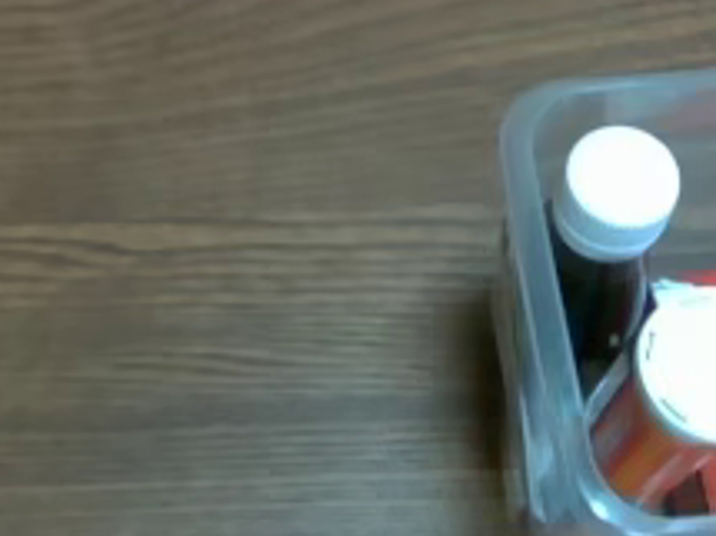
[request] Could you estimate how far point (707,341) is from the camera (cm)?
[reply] about 22.6cm
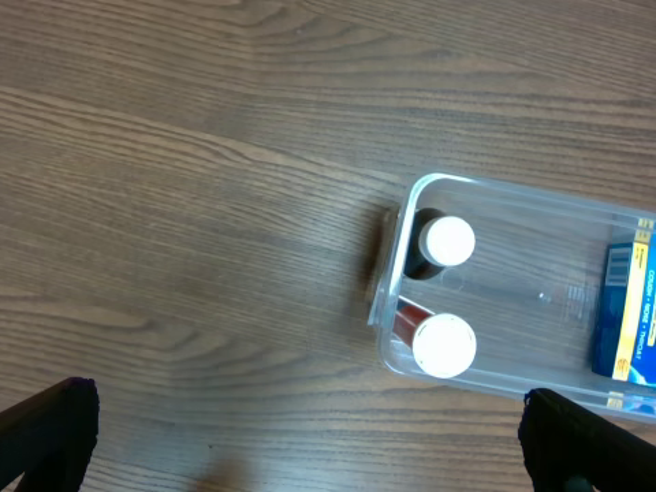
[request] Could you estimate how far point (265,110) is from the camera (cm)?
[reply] about 37.0cm
